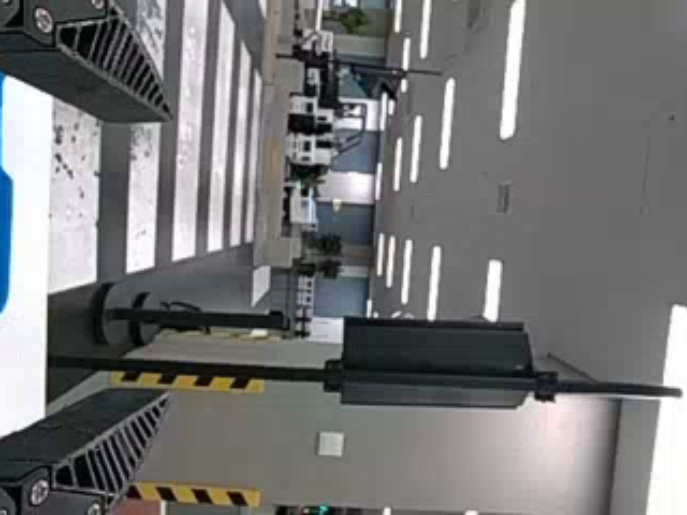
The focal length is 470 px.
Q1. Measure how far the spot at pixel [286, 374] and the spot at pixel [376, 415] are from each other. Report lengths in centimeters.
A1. 98 cm

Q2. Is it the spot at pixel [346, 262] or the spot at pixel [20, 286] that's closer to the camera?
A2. the spot at pixel [20, 286]

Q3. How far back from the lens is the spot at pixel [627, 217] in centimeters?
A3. 253 cm

